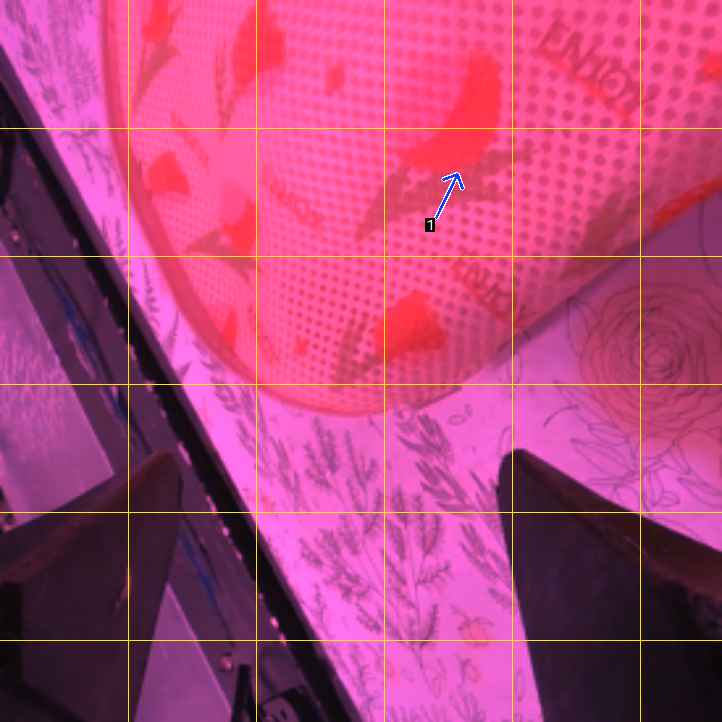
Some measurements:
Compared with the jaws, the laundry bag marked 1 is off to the right.
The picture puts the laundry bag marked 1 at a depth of 142 millimetres.
